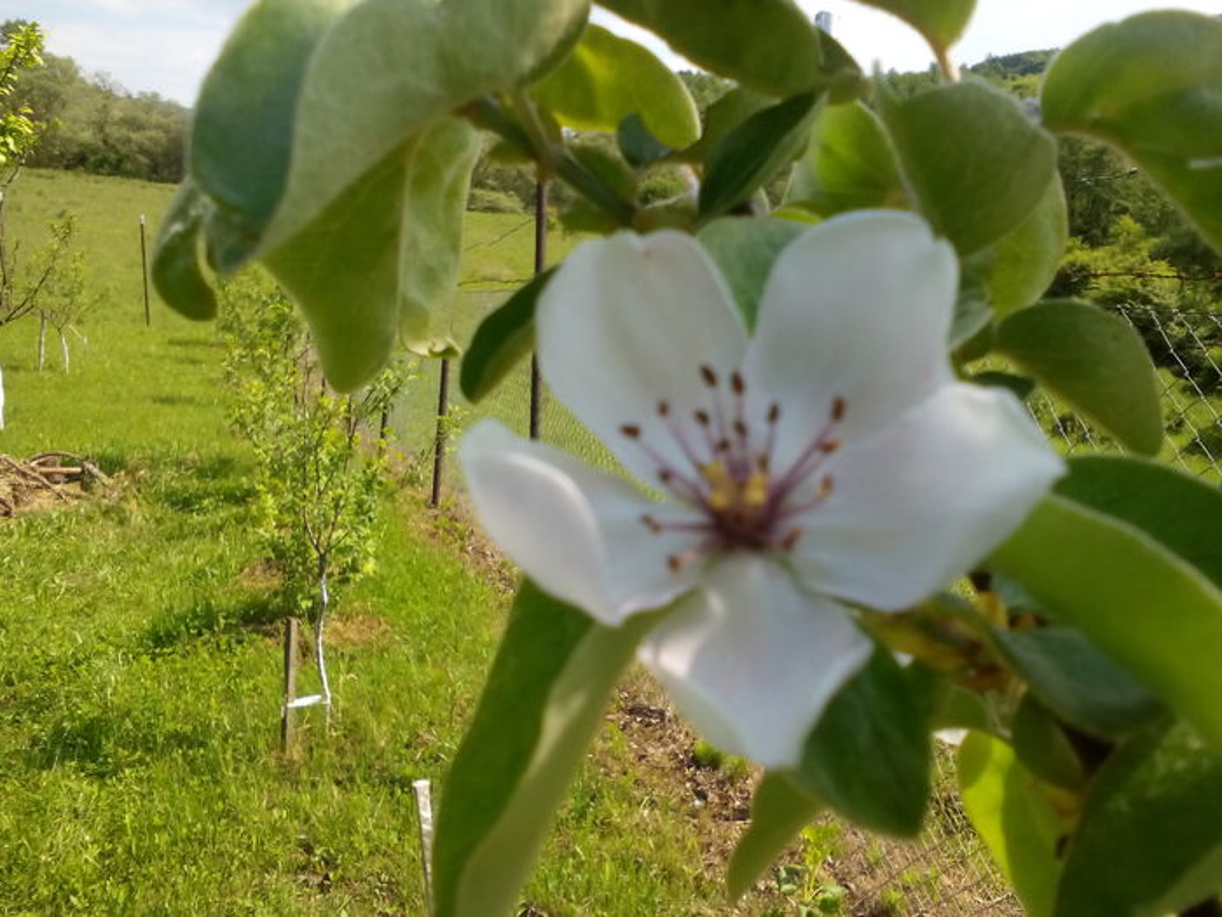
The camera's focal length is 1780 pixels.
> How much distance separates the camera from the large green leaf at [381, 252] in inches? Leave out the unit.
7.3
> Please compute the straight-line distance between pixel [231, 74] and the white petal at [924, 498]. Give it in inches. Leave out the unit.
2.8
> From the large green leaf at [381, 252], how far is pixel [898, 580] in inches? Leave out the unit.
2.7
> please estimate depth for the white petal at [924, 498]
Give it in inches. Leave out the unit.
5.9
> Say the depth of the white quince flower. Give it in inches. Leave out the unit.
6.6
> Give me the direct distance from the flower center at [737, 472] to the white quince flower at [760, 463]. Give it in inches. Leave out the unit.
0.1
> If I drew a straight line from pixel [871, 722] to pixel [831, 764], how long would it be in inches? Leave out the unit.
0.2
